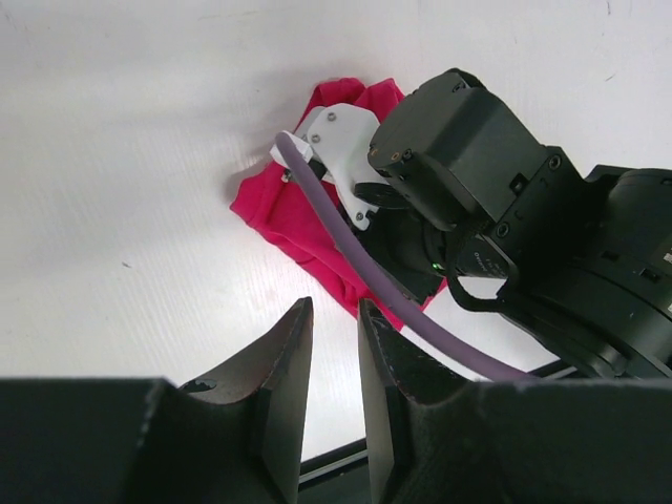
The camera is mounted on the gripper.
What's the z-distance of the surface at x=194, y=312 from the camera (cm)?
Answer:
Approximately 37.3 centimetres.
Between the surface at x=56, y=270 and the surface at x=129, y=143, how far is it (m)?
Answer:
0.118 metres or so.
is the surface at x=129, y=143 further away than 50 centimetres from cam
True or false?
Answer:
false
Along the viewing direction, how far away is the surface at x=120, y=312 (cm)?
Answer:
I'd say 35.2 centimetres.
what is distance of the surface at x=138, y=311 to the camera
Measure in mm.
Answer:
I'd say 357 millimetres.
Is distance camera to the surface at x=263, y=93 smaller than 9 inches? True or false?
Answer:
false
